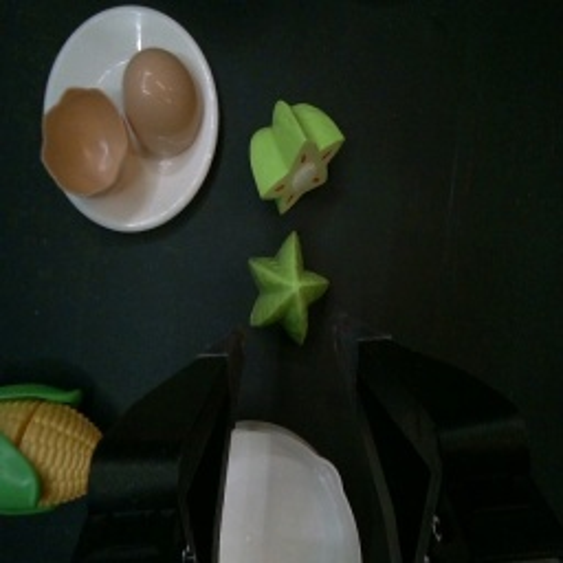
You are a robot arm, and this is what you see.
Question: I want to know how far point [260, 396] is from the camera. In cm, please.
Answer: 19.7

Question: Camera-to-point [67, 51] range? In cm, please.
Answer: 18.8

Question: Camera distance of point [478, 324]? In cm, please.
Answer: 20.1

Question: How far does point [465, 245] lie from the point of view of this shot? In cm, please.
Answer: 20.2

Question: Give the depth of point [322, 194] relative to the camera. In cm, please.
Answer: 20.0

